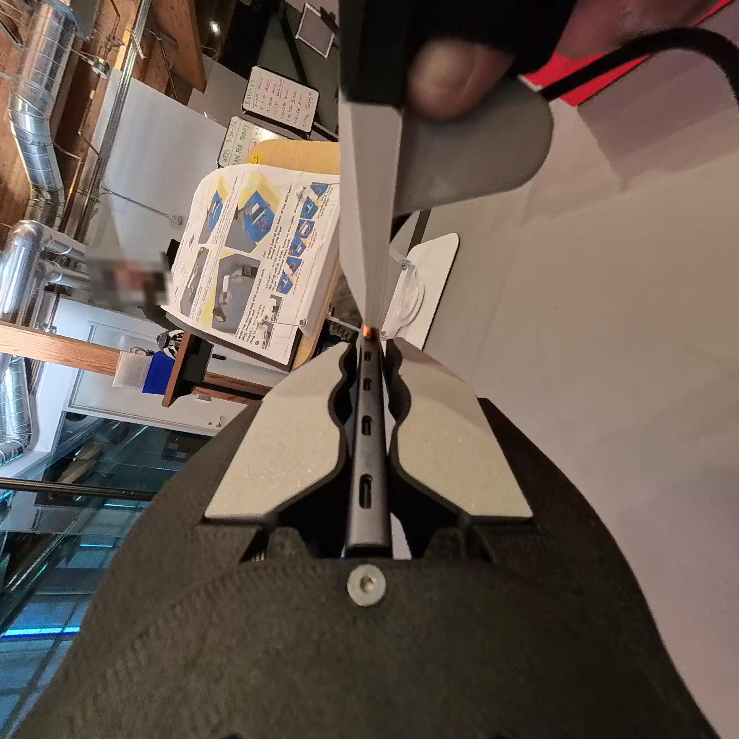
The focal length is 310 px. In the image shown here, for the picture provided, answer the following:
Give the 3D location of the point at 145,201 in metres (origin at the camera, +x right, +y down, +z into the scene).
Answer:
(-2.785, -2.092, 3.852)

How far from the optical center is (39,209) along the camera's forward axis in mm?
2660

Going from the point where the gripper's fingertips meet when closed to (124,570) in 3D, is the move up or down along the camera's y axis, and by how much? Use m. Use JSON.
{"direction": "down", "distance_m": 0.046}

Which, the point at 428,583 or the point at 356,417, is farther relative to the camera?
the point at 356,417

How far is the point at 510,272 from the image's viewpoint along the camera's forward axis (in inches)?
13.71

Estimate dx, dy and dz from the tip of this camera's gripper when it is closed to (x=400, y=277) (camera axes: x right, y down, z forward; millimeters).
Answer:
(59, -169, 464)

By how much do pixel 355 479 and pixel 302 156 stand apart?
0.539 m

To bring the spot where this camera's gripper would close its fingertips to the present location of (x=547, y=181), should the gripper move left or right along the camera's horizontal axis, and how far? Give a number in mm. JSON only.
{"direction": "right", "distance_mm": 192}

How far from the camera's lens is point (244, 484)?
6.8cm

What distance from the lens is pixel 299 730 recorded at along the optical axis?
0.120 feet

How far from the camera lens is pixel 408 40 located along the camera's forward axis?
0.220 feet

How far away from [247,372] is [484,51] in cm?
424.2

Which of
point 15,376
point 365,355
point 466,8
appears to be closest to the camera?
point 466,8

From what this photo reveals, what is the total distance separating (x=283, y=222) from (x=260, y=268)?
7.9 cm

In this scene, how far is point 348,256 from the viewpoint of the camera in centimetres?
10.6

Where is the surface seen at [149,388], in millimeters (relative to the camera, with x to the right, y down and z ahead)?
(-1095, 95, 1544)

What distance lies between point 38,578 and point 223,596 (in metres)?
6.887

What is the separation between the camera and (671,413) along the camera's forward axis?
0.191 m

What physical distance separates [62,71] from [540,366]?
395.3cm

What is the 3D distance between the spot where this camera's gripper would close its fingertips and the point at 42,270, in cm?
362.4

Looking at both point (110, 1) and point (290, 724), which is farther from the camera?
point (110, 1)

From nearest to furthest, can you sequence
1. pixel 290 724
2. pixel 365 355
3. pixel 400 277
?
pixel 290 724 → pixel 365 355 → pixel 400 277

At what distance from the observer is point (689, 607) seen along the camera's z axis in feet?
0.535

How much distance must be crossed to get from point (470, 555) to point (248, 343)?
471mm

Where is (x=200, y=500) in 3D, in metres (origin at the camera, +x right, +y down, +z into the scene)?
(-0.036, 0.028, 0.065)

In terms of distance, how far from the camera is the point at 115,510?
13.840ft

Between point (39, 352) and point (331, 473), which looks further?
point (39, 352)
